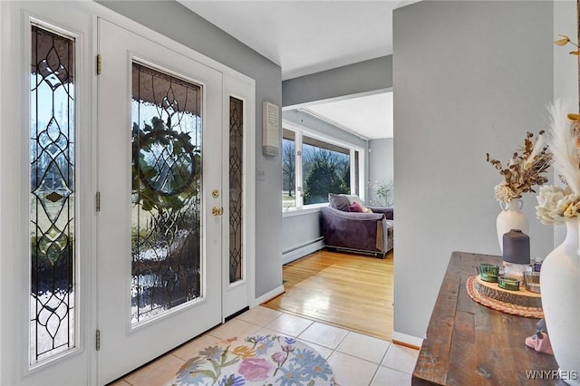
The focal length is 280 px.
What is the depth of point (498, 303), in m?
0.85
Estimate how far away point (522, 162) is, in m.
1.12
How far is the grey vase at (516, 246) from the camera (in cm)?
106.2
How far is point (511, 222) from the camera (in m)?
1.17
